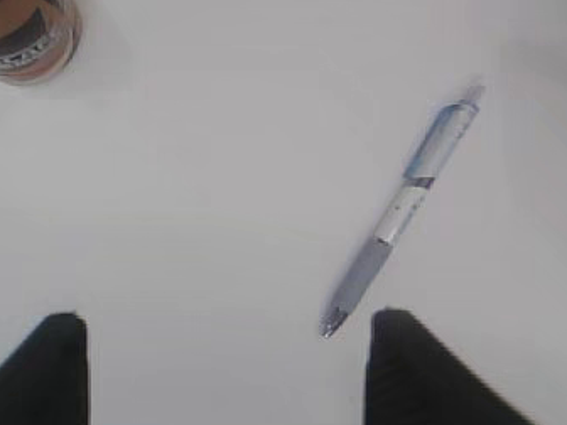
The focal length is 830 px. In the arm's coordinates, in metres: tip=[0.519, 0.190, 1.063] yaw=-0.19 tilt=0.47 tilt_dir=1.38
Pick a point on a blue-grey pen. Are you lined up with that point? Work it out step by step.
Blue-grey pen: pixel (453, 120)
Where the gripper would land: (221, 277)
Offset right in the picture ≈ 0.116 m
Offset up in the picture ≈ 0.079 m
Picture right, in the arm's axes = (cos(yaw), sin(yaw)) = (cos(-0.19), sin(-0.19)) = (0.982, -0.189)
Picture up, in the arm's axes = (-sin(yaw), cos(yaw)) = (0.189, 0.982)
Move = offset right × picture right + offset up × picture up = 0.116 × (0.982, -0.189) + 0.079 × (0.189, 0.982) = (0.129, 0.056) m
Target = tip + move = (0.519, 0.190) + (0.129, 0.056) = (0.648, 0.246) m
Length of the move = √(0.129² + 0.056²) = 0.141 m
Lined up (within 0.02 m)? 0.141 ≥ 0.02, so no
